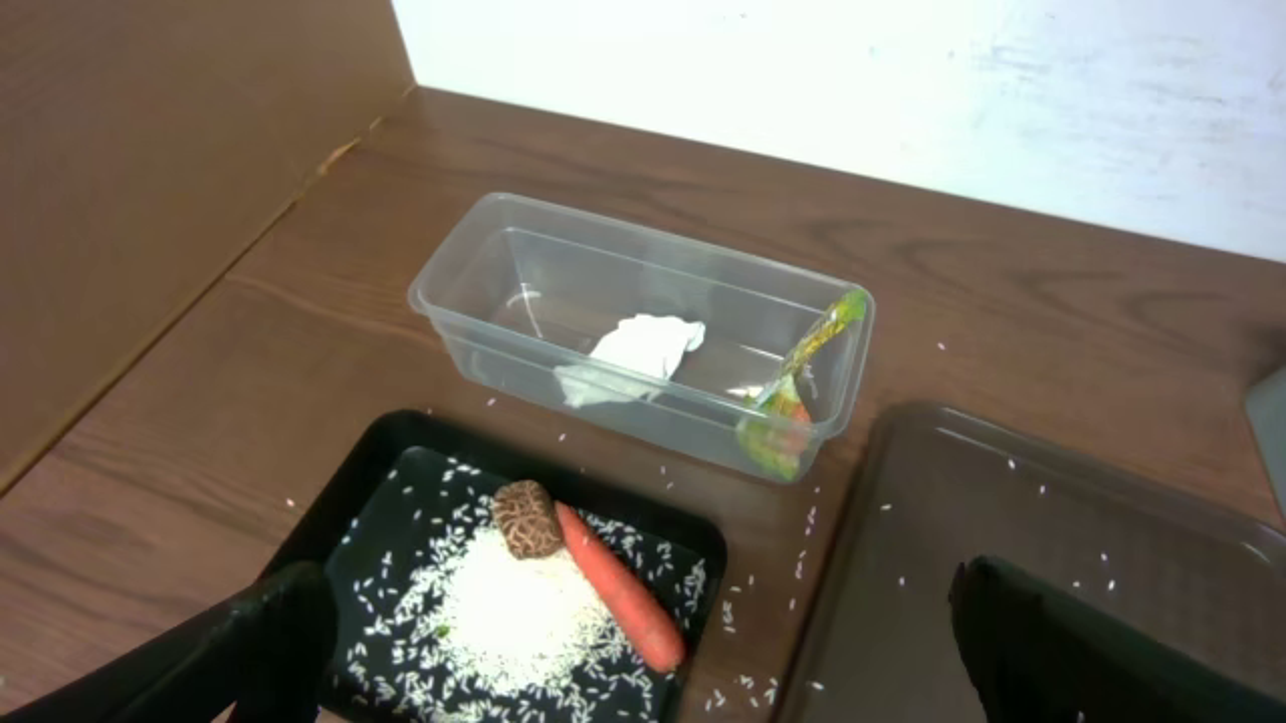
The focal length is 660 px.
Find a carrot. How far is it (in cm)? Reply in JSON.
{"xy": [646, 623], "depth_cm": 39.7}
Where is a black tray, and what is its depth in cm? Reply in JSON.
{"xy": [408, 442], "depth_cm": 49.2}
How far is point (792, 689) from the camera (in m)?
0.40
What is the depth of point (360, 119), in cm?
73.6
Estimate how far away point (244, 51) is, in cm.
58.0
